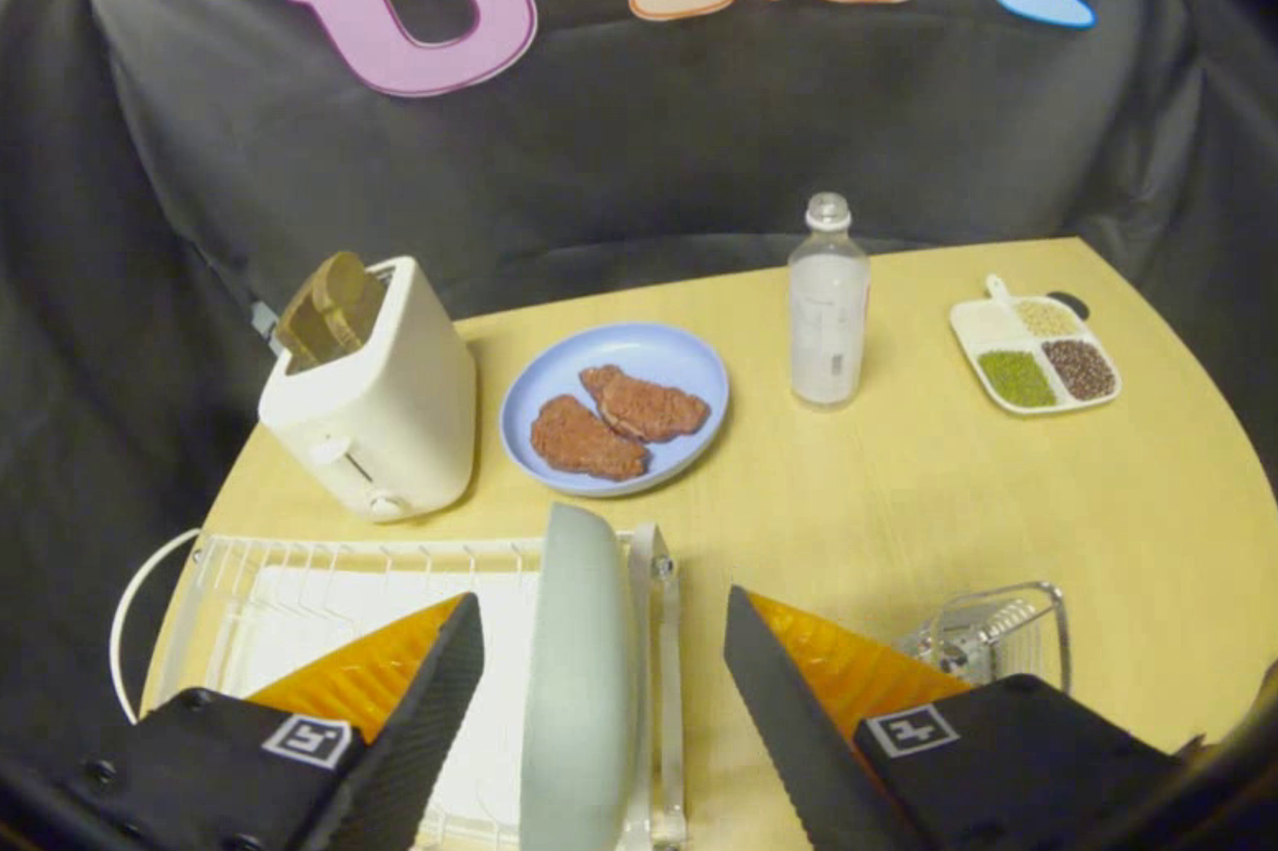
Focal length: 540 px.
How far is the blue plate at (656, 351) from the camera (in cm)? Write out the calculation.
Real size: about 19.8 cm
Opposite edges: (504, 447), (726, 373)
Size in the image = sqrt((726 - 504)^2 + (447 - 373)^2) = 234 px
Distance from the camera = focal length * real size / size in the image = 540 * 19.8 / 234 = 45.7 cm
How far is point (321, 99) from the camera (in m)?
0.520
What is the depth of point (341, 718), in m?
0.072
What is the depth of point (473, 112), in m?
0.556
